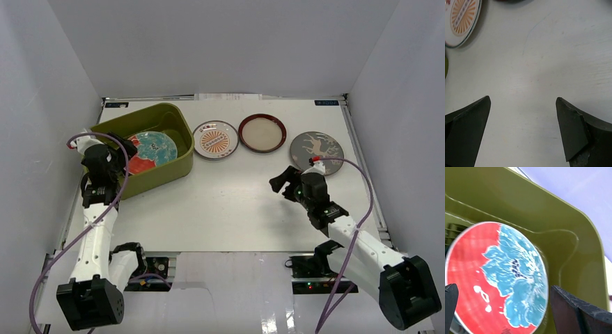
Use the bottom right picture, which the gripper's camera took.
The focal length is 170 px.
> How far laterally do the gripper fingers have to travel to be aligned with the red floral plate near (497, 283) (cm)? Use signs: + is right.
-1.5
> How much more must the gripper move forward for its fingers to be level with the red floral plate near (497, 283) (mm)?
82
